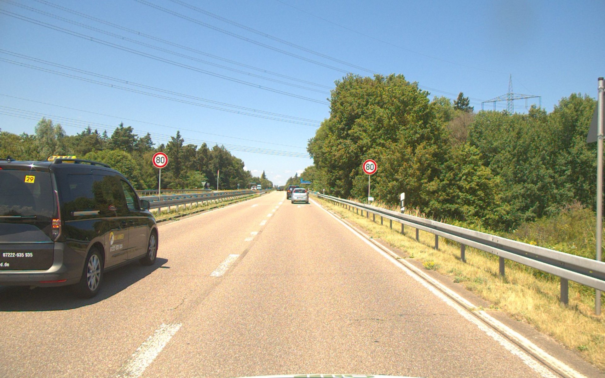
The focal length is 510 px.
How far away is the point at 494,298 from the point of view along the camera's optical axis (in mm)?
7063

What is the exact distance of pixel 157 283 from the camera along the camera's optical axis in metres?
8.19

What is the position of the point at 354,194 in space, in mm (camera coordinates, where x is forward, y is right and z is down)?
(44658, 4136, 717)

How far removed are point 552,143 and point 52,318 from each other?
62.4m

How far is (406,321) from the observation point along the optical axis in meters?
5.97

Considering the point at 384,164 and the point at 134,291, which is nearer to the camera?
the point at 134,291

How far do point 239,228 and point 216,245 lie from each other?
554 centimetres

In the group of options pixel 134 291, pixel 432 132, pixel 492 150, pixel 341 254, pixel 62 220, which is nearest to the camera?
pixel 62 220

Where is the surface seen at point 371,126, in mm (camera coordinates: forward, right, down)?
(43677, 5502, -4905)

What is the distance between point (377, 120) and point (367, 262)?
33.4 meters

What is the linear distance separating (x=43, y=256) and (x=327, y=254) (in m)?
7.37

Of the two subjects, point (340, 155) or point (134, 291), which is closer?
point (134, 291)

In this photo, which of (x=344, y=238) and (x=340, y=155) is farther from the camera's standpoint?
(x=340, y=155)

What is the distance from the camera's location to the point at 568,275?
6382 millimetres

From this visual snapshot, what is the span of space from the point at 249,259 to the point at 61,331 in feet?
18.9

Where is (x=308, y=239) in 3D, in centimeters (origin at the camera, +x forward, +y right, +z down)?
(1522, 4, 154)

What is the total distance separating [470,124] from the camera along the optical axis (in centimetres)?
6539

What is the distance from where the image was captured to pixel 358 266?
1011cm

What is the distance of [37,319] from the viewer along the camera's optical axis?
555 centimetres

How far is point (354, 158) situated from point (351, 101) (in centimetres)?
651

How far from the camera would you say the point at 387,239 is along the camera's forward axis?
1516 cm

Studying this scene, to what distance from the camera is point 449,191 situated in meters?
42.1

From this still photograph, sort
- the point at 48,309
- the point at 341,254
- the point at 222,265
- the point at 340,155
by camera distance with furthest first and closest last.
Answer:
the point at 340,155
the point at 341,254
the point at 222,265
the point at 48,309
